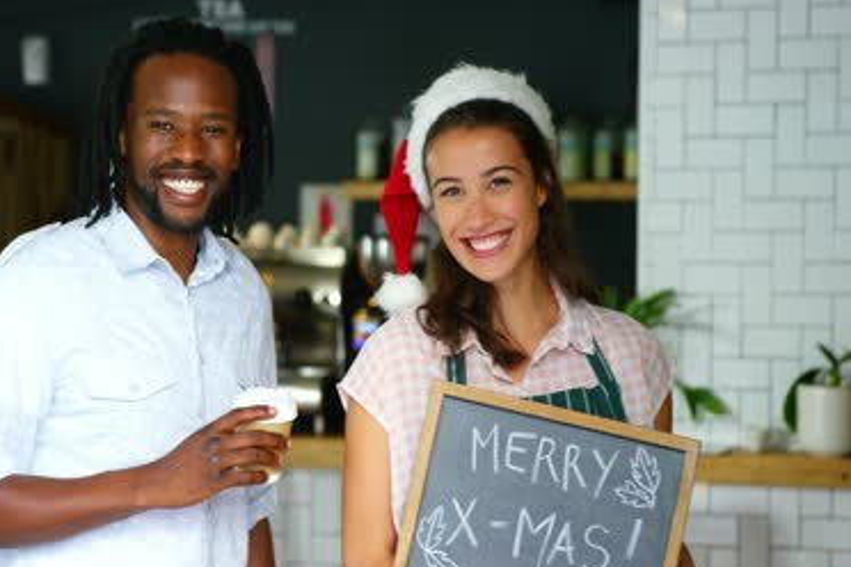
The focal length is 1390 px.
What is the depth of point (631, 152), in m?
5.709
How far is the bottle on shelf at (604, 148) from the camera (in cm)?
575.4
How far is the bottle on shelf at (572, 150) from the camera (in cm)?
579.3
